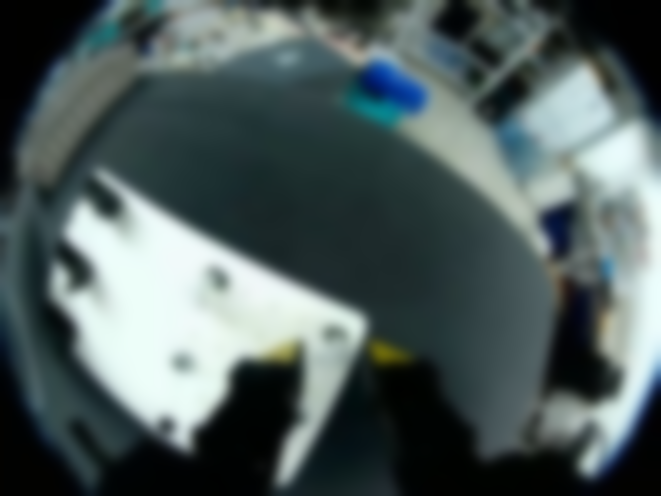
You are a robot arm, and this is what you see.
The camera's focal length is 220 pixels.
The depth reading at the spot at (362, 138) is 18.3cm.
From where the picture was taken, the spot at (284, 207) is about 15.0cm away.
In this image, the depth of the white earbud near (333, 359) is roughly 9.9cm.
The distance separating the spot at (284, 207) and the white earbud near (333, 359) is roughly 10.6cm.
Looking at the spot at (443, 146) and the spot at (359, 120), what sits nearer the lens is the spot at (359, 120).
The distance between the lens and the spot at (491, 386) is 16.6cm.
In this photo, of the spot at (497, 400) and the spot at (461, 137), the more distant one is the spot at (461, 137).
